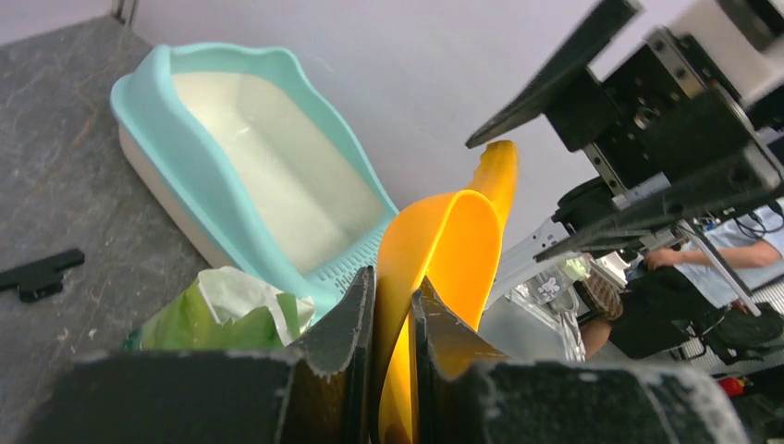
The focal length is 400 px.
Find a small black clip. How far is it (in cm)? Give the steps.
Position in the image: (33, 277)
Endpoints: (38, 261), (49, 295)
Span in the image = √((49 - 38)² + (295 - 261)²) = 36 px
Actual span ≈ 4.0 cm
Depth = focal length × actual span / span in the image = 400 × 4.0 / 36 = 44.4 cm
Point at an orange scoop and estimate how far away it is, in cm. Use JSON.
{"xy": [436, 238], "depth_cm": 13.7}
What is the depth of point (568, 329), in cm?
110.7
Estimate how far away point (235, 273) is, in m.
0.350
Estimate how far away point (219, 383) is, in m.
0.032
